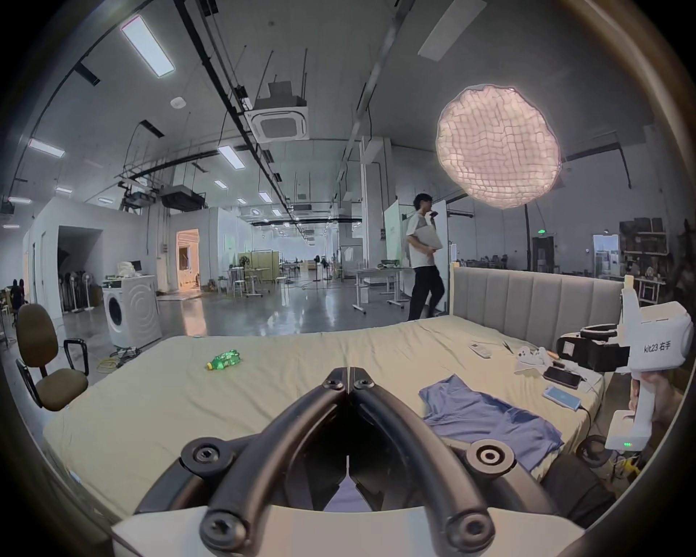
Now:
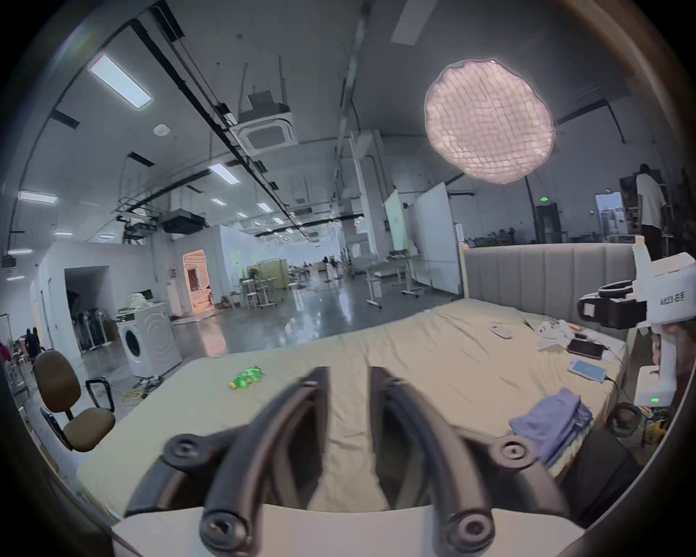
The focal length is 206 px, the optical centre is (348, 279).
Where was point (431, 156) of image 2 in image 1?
[437, 172]
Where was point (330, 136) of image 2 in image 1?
[341, 137]
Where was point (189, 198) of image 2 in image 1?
[193, 176]
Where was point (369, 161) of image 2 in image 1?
[376, 168]
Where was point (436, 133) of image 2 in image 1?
[445, 151]
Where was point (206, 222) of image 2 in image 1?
[205, 202]
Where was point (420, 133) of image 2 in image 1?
[430, 149]
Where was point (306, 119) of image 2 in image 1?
[321, 116]
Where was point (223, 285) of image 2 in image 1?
[212, 269]
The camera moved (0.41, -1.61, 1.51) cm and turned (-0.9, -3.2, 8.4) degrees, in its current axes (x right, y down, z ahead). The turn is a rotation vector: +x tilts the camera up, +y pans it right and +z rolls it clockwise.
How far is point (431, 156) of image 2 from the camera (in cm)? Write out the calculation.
Match in image 1: (437, 172)
Lens distortion: too large to triangulate
Depth by eye: about 714.4 cm
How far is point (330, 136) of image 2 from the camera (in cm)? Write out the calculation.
Match in image 1: (341, 137)
Lens distortion: too large to triangulate
Depth by eye: about 579.5 cm
